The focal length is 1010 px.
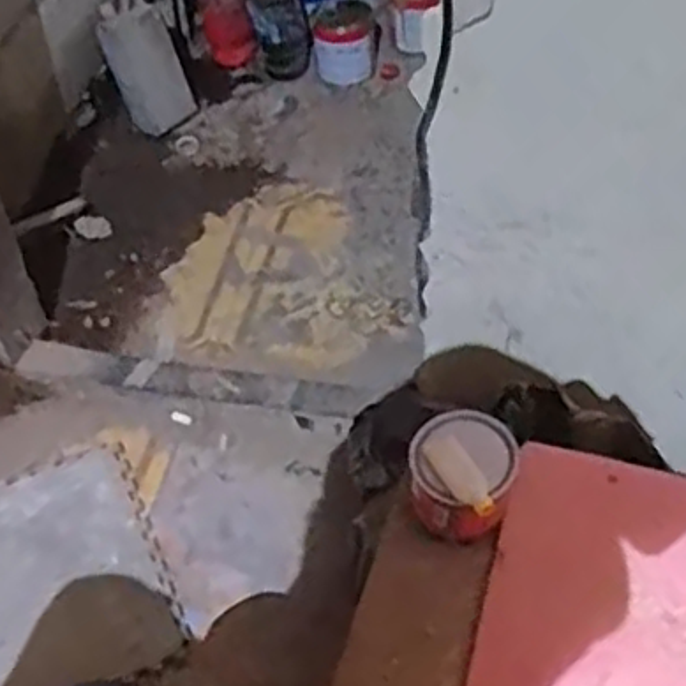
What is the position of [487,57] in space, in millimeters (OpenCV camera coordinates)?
(118, -232, 811)

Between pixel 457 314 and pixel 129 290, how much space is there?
1.892 feet

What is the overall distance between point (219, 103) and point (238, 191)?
16.5 cm

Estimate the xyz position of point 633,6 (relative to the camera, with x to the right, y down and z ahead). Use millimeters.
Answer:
(227, -263, 772)

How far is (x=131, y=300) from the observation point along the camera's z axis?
1.42 metres

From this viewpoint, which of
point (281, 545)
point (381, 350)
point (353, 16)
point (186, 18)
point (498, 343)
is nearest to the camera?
point (498, 343)

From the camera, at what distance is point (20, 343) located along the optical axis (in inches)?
51.71

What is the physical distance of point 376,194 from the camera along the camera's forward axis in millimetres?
1516

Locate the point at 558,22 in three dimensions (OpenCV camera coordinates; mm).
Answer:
(169, -253, 782)

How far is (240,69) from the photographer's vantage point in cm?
177.6

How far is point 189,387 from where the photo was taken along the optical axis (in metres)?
1.29

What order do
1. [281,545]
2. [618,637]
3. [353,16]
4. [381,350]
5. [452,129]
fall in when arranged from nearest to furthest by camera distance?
[618,637], [452,129], [281,545], [381,350], [353,16]

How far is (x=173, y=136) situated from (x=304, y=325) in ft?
1.41

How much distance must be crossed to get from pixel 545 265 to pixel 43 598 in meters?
0.66

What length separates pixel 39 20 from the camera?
4.606 ft

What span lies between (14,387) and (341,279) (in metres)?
0.46

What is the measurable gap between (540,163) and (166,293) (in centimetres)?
68.8

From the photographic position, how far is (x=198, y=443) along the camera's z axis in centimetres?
127.0

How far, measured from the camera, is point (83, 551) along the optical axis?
3.875 ft

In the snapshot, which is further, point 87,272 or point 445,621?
point 87,272

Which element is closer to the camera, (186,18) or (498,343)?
(498,343)

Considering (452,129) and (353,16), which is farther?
(353,16)

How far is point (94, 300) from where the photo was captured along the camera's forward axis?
1.42m
